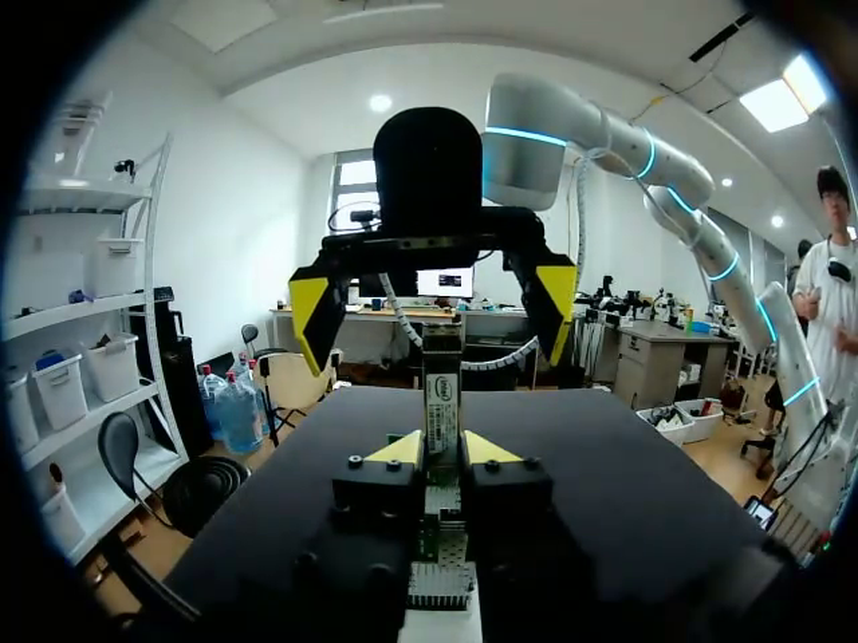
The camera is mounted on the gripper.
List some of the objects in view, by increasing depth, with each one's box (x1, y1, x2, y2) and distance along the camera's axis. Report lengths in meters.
1. beige chair: [253, 352, 338, 446], 1.249 m
2. gray cabinet: [614, 335, 684, 409], 1.503 m
3. black chair: [241, 324, 290, 359], 1.924 m
4. computer monitor: [417, 268, 473, 299], 2.733 m

